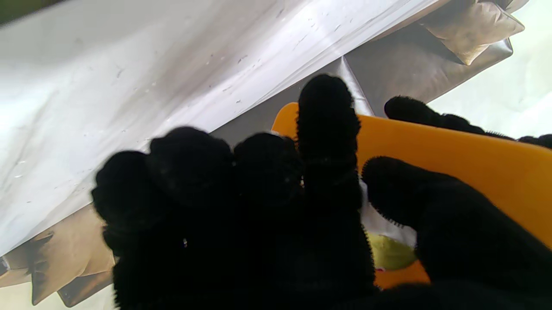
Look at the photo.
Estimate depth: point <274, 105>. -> 52.1 centimeters.
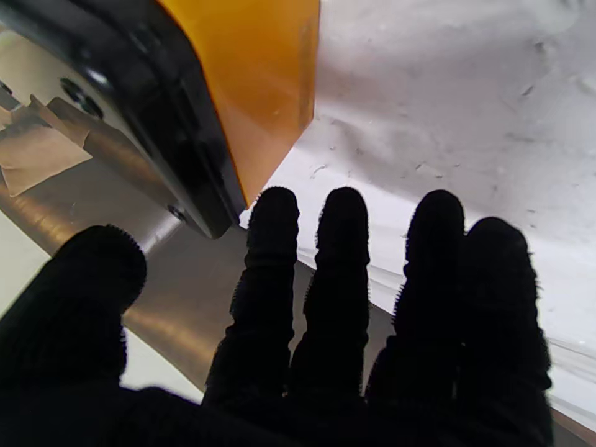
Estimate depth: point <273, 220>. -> 11.1 centimeters.
